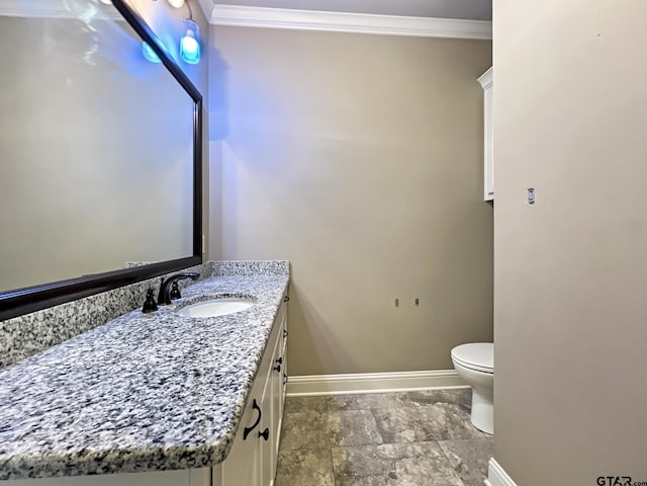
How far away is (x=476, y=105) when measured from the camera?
207 cm

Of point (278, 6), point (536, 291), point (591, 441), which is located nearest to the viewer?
point (591, 441)

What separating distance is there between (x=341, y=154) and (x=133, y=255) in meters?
1.44

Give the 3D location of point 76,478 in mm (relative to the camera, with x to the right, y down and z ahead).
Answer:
(-342, 325, 377)

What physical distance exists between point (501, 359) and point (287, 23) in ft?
7.92

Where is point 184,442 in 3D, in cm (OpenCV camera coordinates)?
(-18, 27, 36)

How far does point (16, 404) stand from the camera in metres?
0.45

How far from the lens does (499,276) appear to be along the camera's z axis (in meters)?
1.20

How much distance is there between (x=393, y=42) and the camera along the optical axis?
2.01 m

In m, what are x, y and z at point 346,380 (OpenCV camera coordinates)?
(0.17, 1.00, 2.00)

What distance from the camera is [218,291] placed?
1400 millimetres

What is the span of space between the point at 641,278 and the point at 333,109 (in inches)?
71.5

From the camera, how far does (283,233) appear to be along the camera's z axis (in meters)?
1.96

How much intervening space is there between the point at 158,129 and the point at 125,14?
0.43m

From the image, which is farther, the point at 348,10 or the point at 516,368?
the point at 348,10

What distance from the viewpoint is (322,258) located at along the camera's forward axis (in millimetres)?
1993

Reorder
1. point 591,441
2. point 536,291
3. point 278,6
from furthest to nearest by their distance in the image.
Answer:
point 278,6 > point 536,291 > point 591,441

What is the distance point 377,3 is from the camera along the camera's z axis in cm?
184

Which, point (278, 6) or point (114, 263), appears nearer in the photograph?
point (114, 263)

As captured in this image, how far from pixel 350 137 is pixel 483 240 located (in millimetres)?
1271

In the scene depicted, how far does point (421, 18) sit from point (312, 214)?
5.29 feet

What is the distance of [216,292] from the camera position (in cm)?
138

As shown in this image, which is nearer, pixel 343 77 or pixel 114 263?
pixel 114 263
